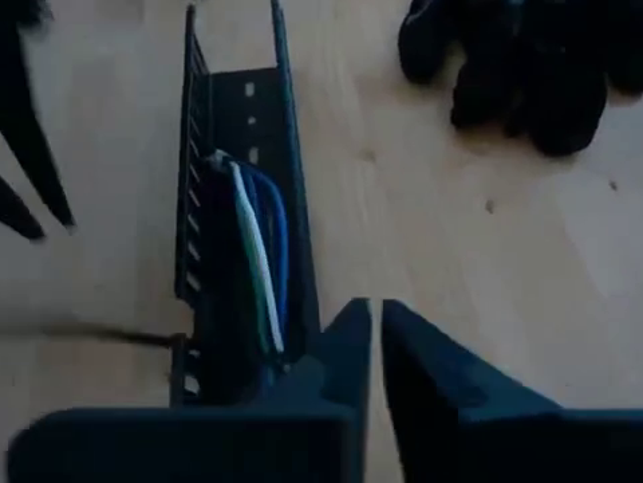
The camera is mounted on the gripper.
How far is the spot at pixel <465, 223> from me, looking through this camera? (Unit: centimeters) 22.3 cm
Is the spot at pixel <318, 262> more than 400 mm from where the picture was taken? No
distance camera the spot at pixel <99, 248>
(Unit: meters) 0.219 m
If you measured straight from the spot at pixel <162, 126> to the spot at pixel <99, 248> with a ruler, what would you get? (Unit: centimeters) 8.1 cm
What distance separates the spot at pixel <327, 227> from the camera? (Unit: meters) 0.223 m
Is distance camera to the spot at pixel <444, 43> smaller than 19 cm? No
